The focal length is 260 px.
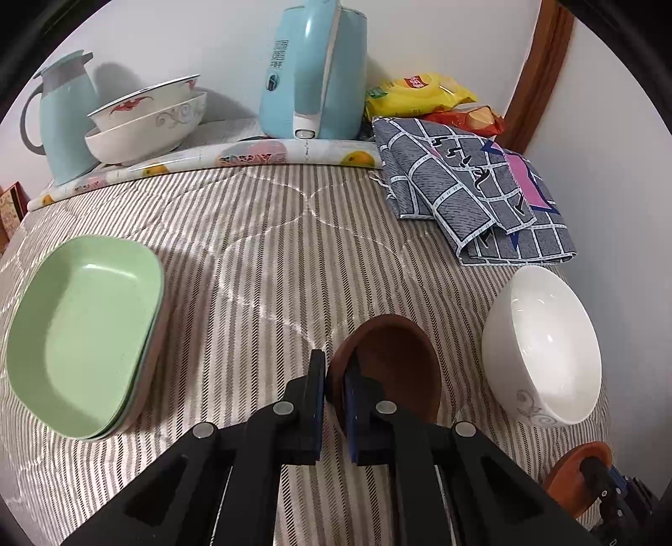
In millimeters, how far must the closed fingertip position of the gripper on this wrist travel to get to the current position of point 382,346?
28

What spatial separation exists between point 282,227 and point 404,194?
122mm

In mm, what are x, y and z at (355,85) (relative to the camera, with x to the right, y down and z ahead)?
(29, -260, 246)

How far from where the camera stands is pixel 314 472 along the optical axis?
4.69 inches

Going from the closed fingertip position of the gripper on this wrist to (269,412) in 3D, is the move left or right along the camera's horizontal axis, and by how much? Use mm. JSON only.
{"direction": "left", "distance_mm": 20}

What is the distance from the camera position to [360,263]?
0.206m

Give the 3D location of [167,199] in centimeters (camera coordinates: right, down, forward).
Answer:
(-17.5, -9.9, 22.3)

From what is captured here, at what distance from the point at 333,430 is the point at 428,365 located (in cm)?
6.5

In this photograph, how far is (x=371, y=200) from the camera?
25.4 centimetres

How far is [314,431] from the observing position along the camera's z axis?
0.070 metres

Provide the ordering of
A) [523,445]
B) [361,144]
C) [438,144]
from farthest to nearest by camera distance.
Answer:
[361,144]
[438,144]
[523,445]

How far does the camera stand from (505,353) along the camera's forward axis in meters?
0.122

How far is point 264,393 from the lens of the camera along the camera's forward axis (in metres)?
0.141

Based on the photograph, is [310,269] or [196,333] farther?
[310,269]

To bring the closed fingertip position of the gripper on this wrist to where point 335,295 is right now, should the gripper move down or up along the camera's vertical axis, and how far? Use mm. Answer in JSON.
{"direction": "up", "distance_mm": 32}

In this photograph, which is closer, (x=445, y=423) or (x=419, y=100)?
(x=445, y=423)

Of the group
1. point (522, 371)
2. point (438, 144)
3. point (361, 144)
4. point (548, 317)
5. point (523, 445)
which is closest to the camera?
point (522, 371)

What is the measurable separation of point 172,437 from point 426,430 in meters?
0.140

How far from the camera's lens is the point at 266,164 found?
0.869 feet

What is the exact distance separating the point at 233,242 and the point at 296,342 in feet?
0.337

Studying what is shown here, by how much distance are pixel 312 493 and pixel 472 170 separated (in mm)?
336

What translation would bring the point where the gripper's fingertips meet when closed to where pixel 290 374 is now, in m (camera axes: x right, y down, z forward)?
(-0.025, 0.016, 0.020)

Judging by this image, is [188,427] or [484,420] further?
[484,420]

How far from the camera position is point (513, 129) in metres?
0.371

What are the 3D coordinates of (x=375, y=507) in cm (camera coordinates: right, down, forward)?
(2.5, 12.5, 10.9)

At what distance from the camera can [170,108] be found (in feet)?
0.652

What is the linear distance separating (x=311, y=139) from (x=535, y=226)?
0.984 feet
